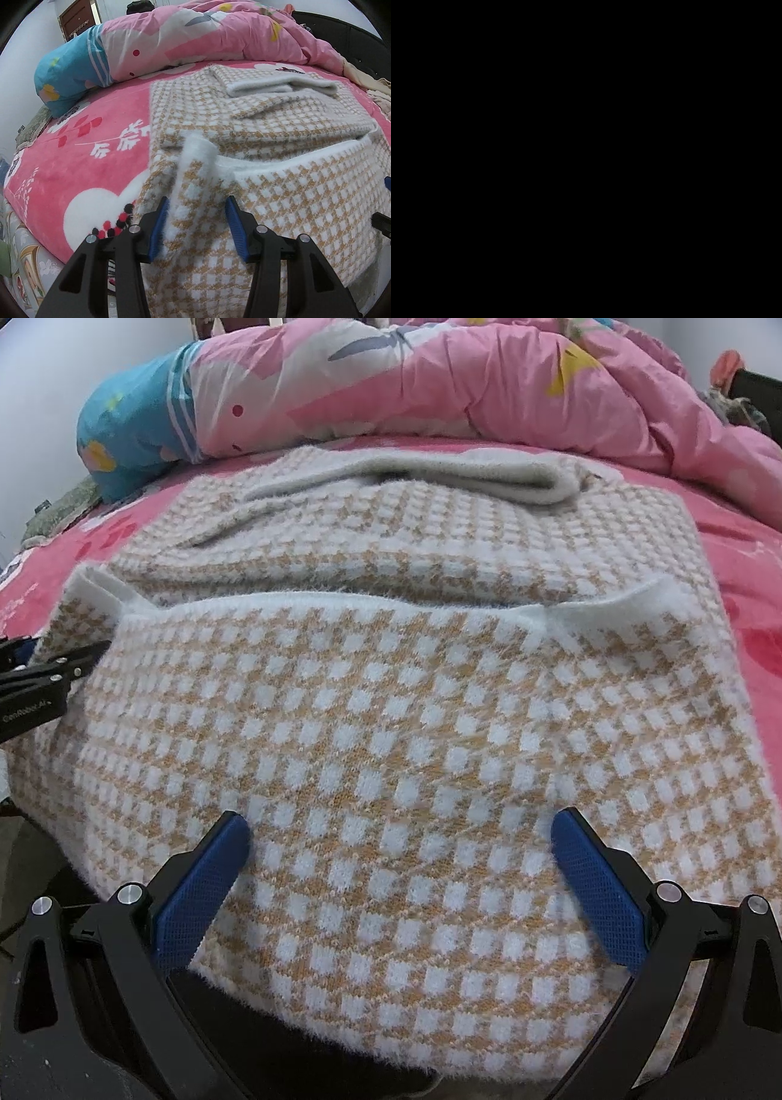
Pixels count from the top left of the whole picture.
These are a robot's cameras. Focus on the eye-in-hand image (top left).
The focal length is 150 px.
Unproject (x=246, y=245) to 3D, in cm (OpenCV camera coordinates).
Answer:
(2.6, 4.2, 6.6)

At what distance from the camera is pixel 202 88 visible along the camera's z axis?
0.189m

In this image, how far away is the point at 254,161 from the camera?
132 mm

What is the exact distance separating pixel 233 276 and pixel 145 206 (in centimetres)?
8.5

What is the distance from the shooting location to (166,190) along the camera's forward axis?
0.118 meters

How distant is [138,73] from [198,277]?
526 millimetres

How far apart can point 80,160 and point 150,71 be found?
0.368 meters

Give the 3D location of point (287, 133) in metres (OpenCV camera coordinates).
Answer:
(0.088, -0.030, 0.123)

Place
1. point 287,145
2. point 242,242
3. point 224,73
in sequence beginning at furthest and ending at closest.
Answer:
point 224,73 > point 287,145 > point 242,242

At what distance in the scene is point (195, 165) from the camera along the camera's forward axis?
0.102 meters

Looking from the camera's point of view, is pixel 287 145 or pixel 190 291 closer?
pixel 190 291

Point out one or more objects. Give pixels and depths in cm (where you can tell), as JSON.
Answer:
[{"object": "pink floral blanket", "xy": [73, 166], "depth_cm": 18.5}, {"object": "fuzzy tan-and-white checked garment", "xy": [281, 201], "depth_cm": 9.9}, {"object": "dark headboard", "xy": [342, 27]}]

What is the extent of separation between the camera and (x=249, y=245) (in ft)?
0.218

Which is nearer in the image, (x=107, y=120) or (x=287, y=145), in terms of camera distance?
(x=287, y=145)

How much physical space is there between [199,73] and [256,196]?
9.98 inches

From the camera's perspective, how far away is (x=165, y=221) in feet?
0.300

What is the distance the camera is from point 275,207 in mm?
98

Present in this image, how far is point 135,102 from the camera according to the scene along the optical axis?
0.914 feet
